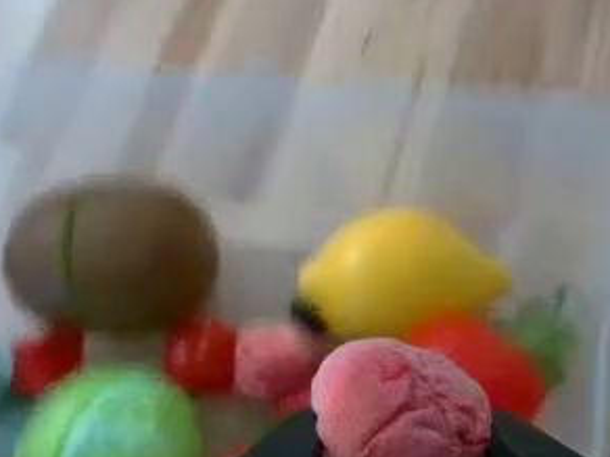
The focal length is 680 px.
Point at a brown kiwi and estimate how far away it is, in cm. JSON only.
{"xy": [109, 257], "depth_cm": 19.9}
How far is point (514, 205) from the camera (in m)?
0.23
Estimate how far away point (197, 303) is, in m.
0.21
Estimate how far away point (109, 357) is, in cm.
22.3
